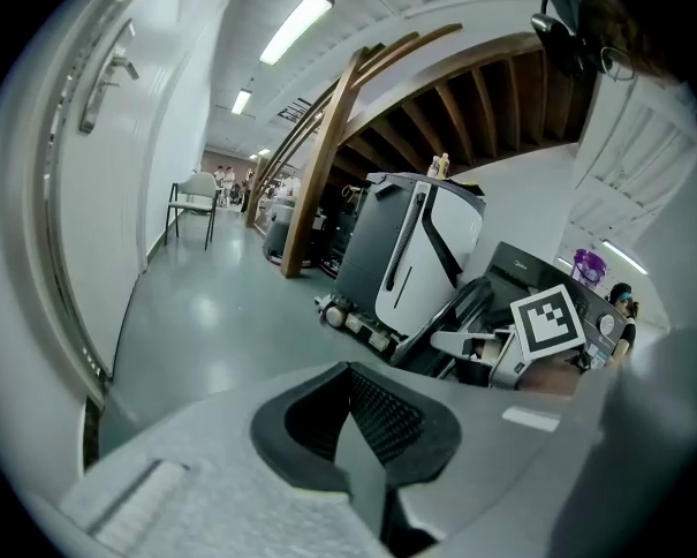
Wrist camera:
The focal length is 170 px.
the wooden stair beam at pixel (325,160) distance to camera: 126.3 cm
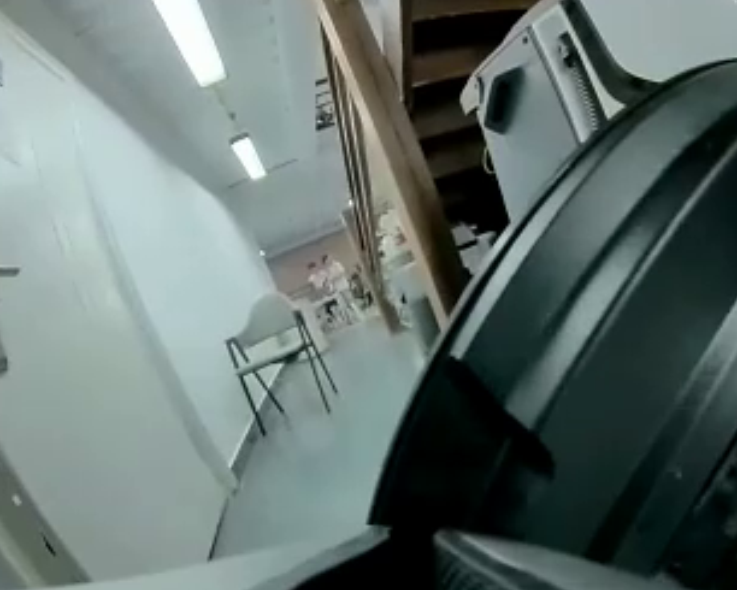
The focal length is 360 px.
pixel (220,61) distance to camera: 206.9 cm
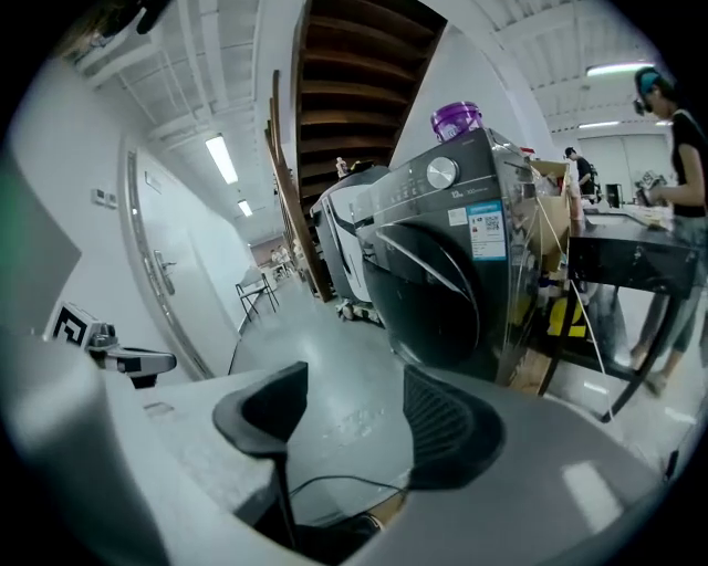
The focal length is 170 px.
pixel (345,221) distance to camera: 99.8 cm
